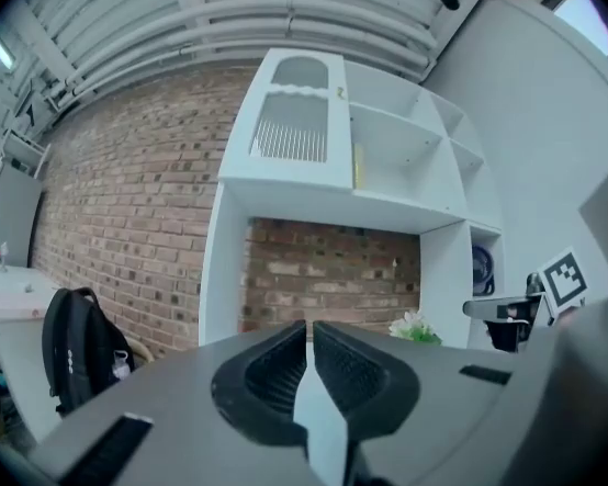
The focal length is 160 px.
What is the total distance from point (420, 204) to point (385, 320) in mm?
523

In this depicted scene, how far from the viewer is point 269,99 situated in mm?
395

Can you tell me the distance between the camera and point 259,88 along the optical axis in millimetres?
388

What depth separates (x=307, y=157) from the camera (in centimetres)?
36.5

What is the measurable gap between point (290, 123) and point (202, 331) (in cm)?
54.6

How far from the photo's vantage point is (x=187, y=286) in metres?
0.602

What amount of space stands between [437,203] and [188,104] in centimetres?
146.3

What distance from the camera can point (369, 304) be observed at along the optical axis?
0.655 metres

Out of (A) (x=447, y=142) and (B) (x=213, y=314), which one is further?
(A) (x=447, y=142)

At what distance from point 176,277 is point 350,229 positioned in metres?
0.776

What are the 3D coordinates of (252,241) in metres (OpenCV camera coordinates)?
(-0.205, -0.004, 0.652)

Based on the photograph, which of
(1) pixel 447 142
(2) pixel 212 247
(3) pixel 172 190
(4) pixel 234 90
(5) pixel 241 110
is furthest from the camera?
(4) pixel 234 90

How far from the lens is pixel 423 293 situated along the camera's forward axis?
0.574 meters

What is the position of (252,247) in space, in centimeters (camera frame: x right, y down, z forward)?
(-20.4, 1.8, 64.9)

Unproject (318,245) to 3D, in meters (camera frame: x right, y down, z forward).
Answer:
(0.060, 0.009, 0.673)

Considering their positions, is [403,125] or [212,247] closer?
[212,247]

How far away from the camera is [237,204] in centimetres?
45.3

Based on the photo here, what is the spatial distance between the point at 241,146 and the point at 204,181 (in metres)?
0.451

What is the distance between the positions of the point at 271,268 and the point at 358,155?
517mm

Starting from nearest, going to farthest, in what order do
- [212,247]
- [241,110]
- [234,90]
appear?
[212,247]
[241,110]
[234,90]

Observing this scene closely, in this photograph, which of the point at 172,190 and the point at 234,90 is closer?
the point at 172,190

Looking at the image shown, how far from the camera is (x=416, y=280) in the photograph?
0.691 meters

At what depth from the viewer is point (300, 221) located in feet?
2.237
